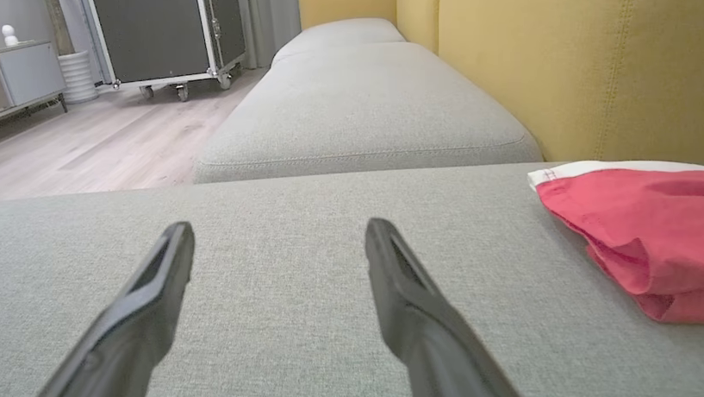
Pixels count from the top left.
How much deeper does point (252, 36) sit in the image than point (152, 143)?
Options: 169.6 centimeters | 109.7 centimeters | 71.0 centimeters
169.6 centimeters

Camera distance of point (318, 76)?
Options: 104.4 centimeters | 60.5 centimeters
104.4 centimeters

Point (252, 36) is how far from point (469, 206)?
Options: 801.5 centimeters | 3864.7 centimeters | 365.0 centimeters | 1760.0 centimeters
365.0 centimeters

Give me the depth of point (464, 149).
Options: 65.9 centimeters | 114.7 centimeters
65.9 centimeters

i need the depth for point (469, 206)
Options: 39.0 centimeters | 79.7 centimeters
39.0 centimeters

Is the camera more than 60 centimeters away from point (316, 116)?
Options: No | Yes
Yes

